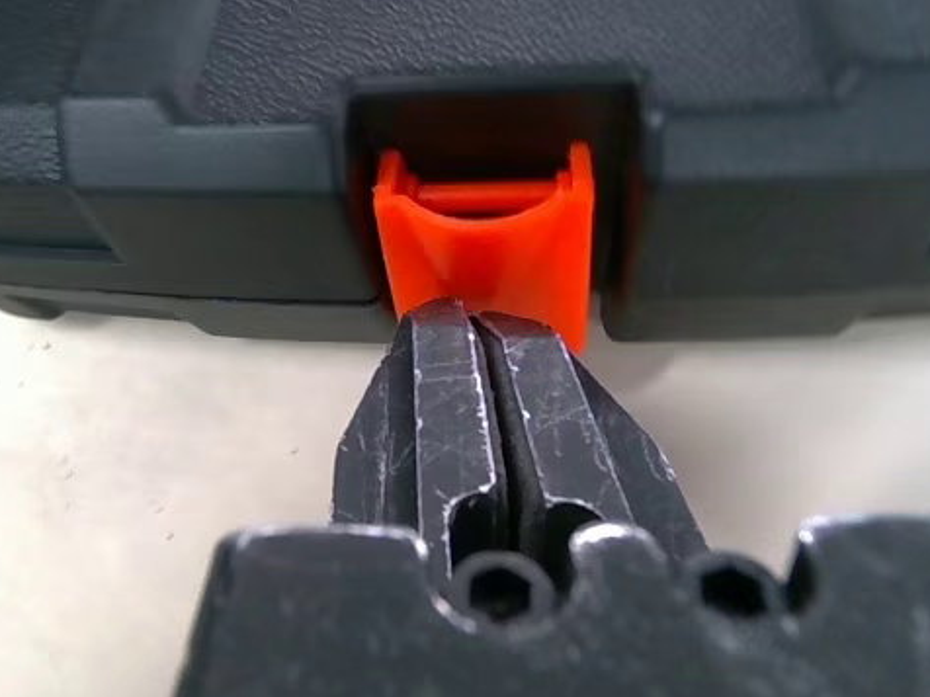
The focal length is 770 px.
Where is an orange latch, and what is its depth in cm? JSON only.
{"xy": [483, 243], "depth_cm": 8.8}
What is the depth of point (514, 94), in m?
0.09
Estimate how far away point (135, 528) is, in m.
0.13
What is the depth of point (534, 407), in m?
0.07
